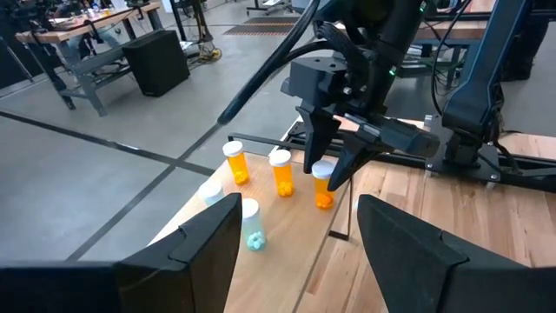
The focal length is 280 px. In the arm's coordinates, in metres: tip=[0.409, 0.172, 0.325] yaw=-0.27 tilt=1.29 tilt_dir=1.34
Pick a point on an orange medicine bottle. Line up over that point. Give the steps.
Orange medicine bottle: at (232, 149)
Where the gripper would land: below the image
Error right in the image ~ -0.091 m
Error up in the image ~ 0.232 m
Image right, in the arm's axes = (cos(yaw), sin(yaw)) = (cos(-0.27), sin(-0.27)) = (0.964, -0.267)
Image up, in the arm's axes = (-sin(yaw), cos(yaw)) = (0.267, 0.964)
Move = error right * image right + error up * image up = -0.091 * (0.964, -0.267) + 0.232 * (0.267, 0.964) = (-0.026, 0.248) m
New position = tip + move = (0.409, 0.172) + (-0.026, 0.248) = (0.383, 0.420) m
Length of the move = sqrt((-0.026)**2 + 0.248**2) = 0.249 m
Lined up before moving (within 0.02 m)? 0.249 >= 0.02, so no
